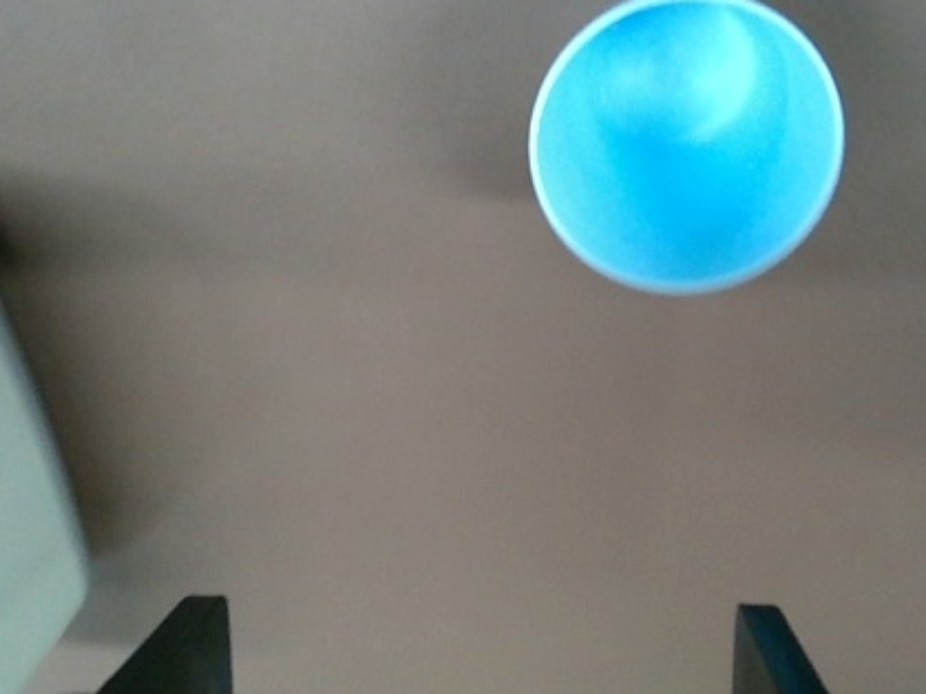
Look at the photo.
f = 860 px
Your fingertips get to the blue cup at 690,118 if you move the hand 6.2 centimetres to the right, 12.1 centimetres up and 13.6 centimetres forward.
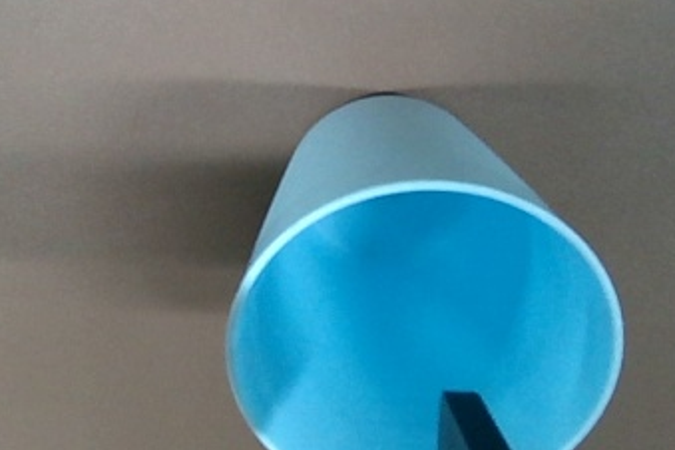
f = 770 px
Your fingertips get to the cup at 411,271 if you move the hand 5.5 centimetres to the right, 1.6 centimetres up and 7.1 centimetres forward.
